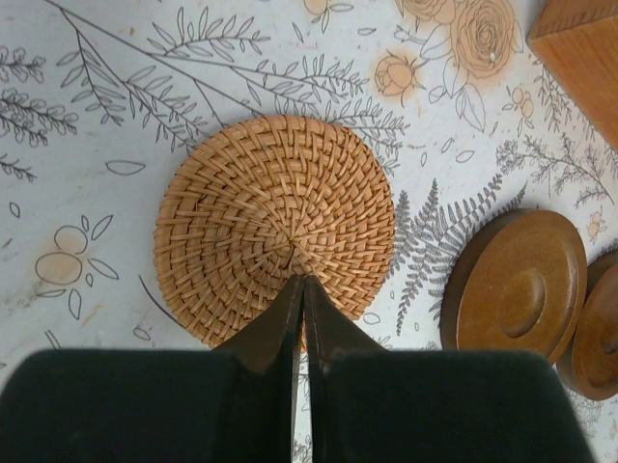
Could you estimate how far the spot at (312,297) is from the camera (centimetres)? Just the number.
11.7

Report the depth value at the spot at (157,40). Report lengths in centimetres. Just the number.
11.9

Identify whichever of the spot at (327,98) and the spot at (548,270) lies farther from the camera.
spot at (548,270)

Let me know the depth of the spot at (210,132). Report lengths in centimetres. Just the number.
13.2

